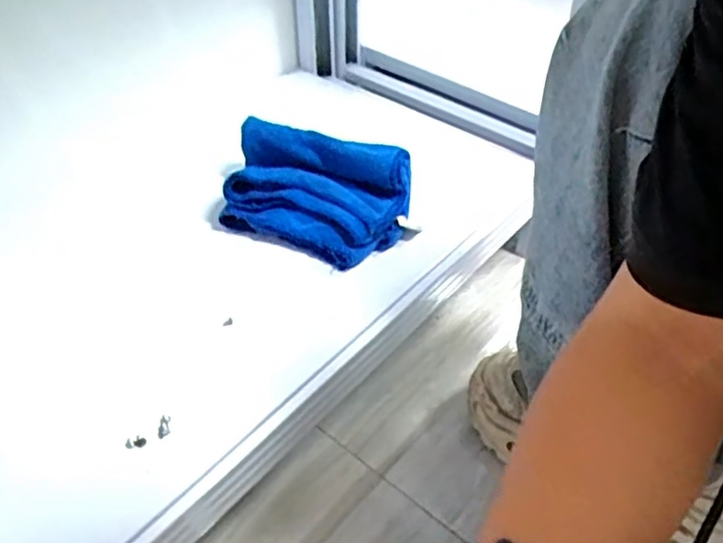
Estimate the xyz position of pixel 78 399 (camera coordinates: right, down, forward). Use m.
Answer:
(-0.390, 0.176, 0.910)

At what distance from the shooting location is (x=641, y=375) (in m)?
0.309

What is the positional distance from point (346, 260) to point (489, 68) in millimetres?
885

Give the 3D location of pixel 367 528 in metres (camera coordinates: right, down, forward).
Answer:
(0.005, 0.229, 0.587)

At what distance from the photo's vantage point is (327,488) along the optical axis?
2.009 ft

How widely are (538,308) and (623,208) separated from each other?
113 millimetres

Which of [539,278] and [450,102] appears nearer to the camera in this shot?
[539,278]

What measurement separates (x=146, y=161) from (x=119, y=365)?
39.7 centimetres

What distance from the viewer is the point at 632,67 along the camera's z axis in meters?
0.346

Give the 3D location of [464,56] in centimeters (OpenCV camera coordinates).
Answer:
(20.2, -42.0, 129.0)

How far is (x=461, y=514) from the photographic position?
59.7 cm

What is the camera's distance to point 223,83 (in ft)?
3.676

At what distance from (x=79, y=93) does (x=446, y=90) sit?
0.515 m

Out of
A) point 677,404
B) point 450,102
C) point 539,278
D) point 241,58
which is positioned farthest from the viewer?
point 241,58

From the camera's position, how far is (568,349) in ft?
1.115

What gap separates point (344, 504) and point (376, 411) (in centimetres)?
10.5

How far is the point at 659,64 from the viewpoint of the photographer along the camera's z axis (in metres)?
0.332

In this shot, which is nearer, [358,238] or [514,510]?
[514,510]

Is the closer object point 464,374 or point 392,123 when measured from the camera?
point 464,374

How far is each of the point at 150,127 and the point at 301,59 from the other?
302 mm

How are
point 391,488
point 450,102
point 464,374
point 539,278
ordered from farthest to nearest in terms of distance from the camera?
point 450,102 → point 464,374 → point 391,488 → point 539,278

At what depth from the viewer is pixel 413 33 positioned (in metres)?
1.122

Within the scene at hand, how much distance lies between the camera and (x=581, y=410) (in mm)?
315
